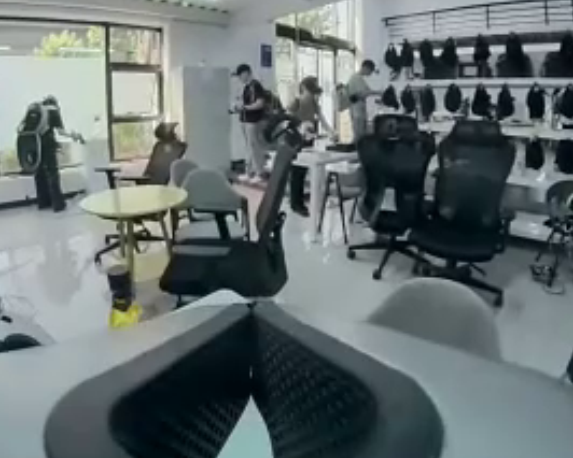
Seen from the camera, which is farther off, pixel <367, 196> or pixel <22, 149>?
My answer is pixel <22, 149>.
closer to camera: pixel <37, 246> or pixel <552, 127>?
Pixel <552, 127> sits closer.
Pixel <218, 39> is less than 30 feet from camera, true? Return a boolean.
True
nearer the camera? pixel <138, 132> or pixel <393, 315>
Pixel <393, 315> is nearer the lens.
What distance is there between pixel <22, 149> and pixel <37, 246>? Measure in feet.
approx 5.3 feet
